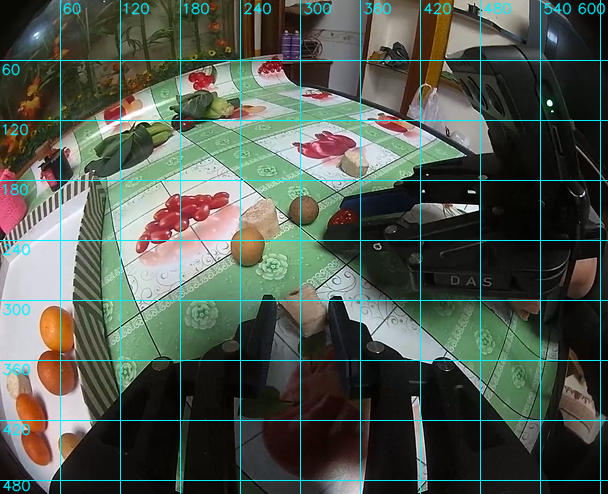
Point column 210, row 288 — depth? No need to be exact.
137 millimetres
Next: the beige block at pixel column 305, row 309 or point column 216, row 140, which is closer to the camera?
The beige block at pixel column 305, row 309
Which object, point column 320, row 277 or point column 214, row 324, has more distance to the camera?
Point column 320, row 277
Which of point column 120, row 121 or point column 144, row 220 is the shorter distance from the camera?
Point column 144, row 220
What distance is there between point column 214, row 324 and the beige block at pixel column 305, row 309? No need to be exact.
54 millimetres
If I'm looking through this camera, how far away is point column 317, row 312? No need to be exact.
114 millimetres
